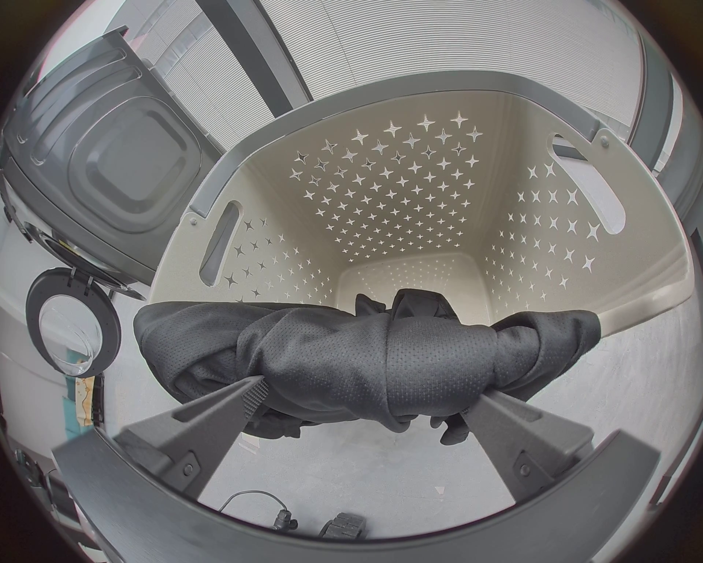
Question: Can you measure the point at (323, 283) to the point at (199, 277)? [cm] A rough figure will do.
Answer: 25 cm

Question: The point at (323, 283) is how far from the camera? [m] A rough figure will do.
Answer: 0.40 m

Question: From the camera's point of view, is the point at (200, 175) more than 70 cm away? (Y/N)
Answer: N

